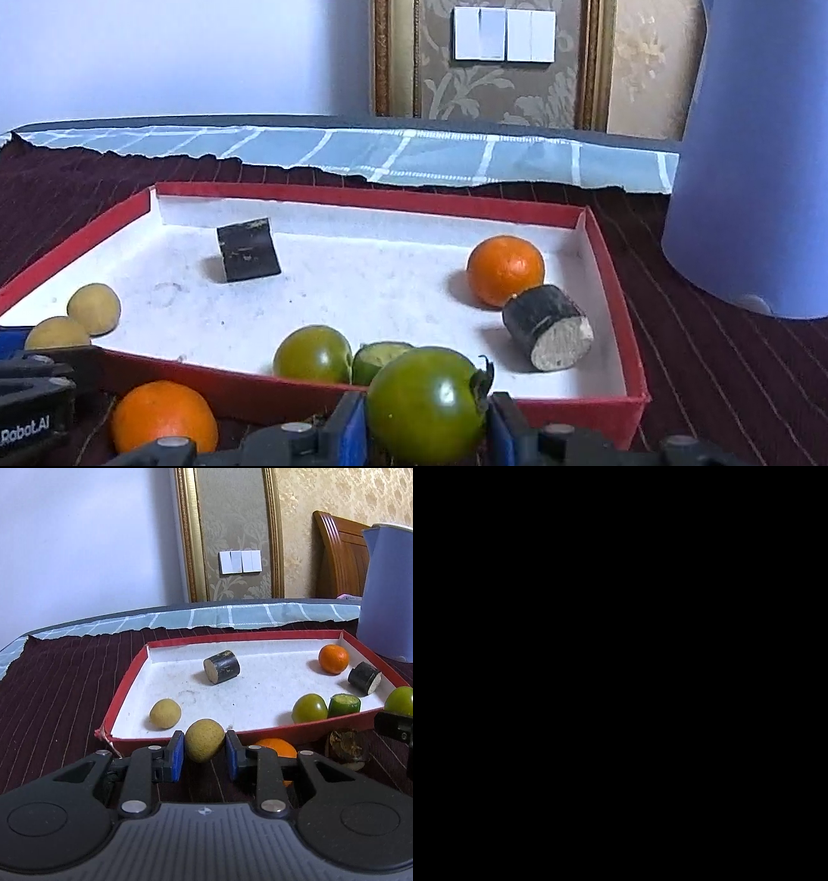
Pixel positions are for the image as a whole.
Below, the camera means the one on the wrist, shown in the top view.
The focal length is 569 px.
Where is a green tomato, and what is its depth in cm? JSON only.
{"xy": [428, 404], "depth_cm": 12.7}
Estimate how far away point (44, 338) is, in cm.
18.2
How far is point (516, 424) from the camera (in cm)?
11.0
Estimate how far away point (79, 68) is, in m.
0.904
